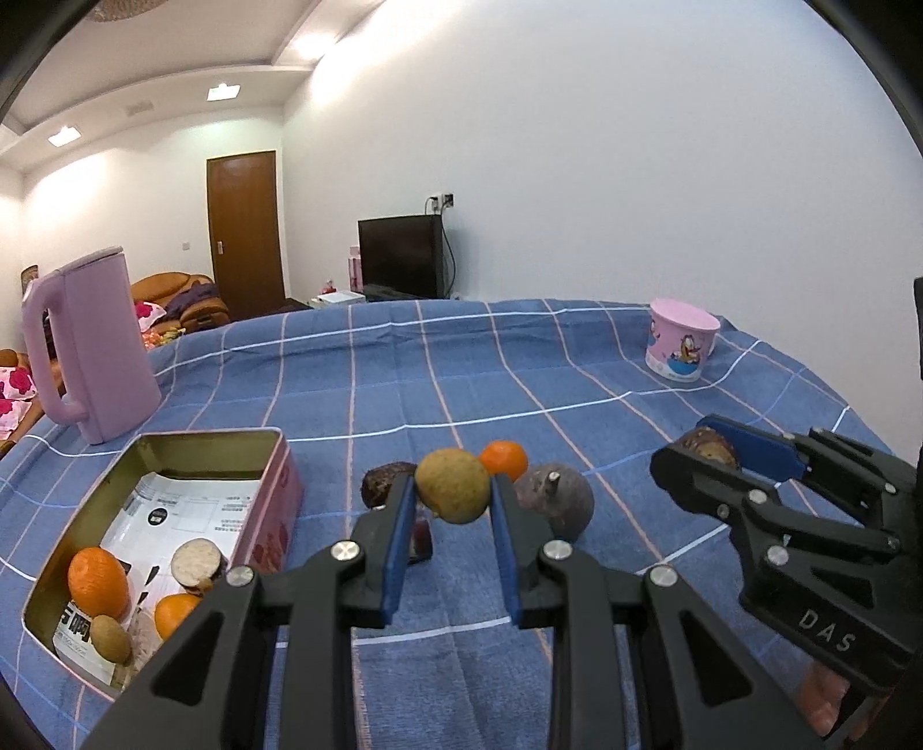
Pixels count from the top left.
the round tan-green fruit near column 453, row 483 breadth - 2.4 centimeters
the round tan-green fruit near column 453, row 483 distance to camera - 10.9 centimeters
